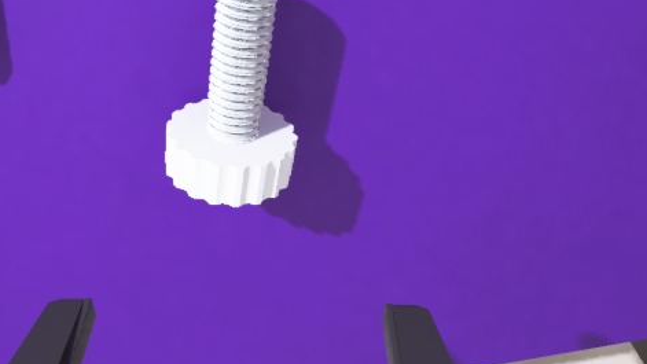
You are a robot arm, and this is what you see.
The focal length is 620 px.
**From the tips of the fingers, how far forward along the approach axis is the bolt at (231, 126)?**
Estimated 0.094 m.

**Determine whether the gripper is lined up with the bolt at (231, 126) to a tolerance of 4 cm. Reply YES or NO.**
YES

